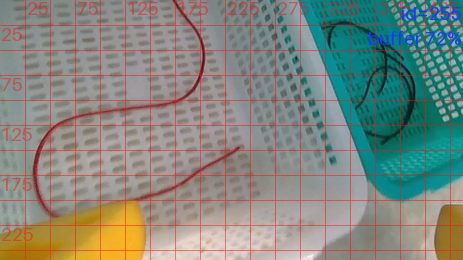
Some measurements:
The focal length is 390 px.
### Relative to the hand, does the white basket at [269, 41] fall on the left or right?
Left

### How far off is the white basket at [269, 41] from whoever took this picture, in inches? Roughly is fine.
Roughly 14 inches

